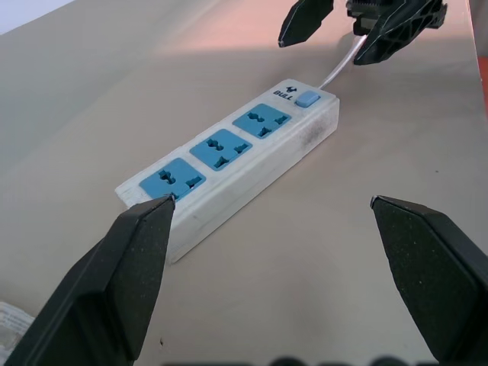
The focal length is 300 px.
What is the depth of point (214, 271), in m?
0.176
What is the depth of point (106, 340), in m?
0.063
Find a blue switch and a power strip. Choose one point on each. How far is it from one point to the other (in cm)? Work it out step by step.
Blue switch: pixel (309, 97), depth ≈ 22.3 cm
Power strip: pixel (221, 169), depth ≈ 19.0 cm
Offset in the image plane ≈ 8.4 cm
Depth offset = 22.3 - 19.0 = 3.3 cm
Total distance = √(offset in the image plane² + depth offset²) = √(8.4² + 3.3²) = 9.0 cm
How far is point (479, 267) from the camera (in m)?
0.061
